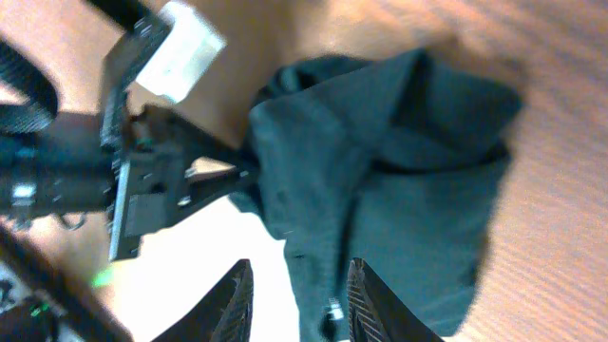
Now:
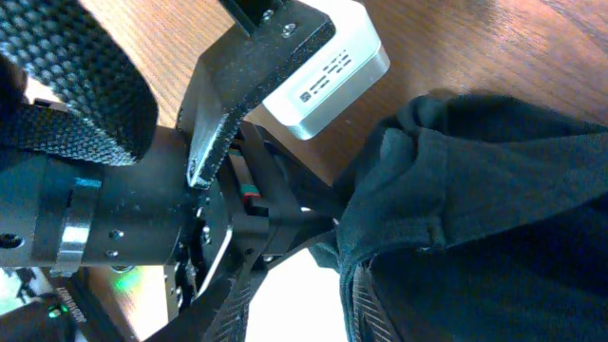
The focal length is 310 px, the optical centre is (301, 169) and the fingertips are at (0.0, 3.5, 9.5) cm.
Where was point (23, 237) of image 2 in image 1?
out of view
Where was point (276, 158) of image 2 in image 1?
[175, 125]
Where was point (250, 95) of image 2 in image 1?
[125, 75]
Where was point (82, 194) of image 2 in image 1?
[23, 159]
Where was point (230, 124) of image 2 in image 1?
[118, 97]
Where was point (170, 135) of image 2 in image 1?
[89, 119]
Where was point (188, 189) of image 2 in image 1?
[104, 150]
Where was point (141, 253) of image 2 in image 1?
[78, 199]
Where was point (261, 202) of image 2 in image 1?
[149, 146]
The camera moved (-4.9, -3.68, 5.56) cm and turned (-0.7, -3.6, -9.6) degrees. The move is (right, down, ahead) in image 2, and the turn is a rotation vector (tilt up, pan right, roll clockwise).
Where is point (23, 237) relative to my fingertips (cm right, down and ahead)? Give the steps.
Same point in image 1: out of view, so can't triangulate
Estimated depth ≈ 8.7 cm
Right of the camera ≈ -8.0 cm
Down from the camera ≈ 2.0 cm
Offset = (right, down, depth) - fingertips = (-8.0, 2.0, 8.7) - (0.0, 3.5, 9.5) = (-8.0, -1.5, -0.8) cm
Would the fingertips close on that exact spot? no
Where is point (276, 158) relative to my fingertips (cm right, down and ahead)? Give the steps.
Same point in image 1: (175, 125)
Lens distortion: small
With the camera's turn undone = (175, 125) rotated by (0.7, 3.6, 9.6) degrees = (206, 104)
Disparity in x = 206 - 276 = -70 px
Pixels from centre = 206 - 301 = -95 px
Depth = (focal length · move right - pixels from centre · move ahead) / disparity = (310 · (-4.9) - (-95) · 5.56) / (-70) = (-1519 - (-528.2)) / (-70) = -990.8 / (-70) = 14.2 cm
Right of the camera = (x - centre x) · depth / focal length = (276 - 301) · 14.2 / 310 = -1.1 cm
Down from the camera = (y - centre y) · depth / focal length = (158 - 169) · 14.2 / 310 = -0.5 cm
Offset = (right, down, depth) - fingertips = (-1.1, -0.5, 14.2) - (0.0, 3.5, 9.5) = (-1.1, -4.0, 4.7) cm
Would the fingertips close on that exact spot? no
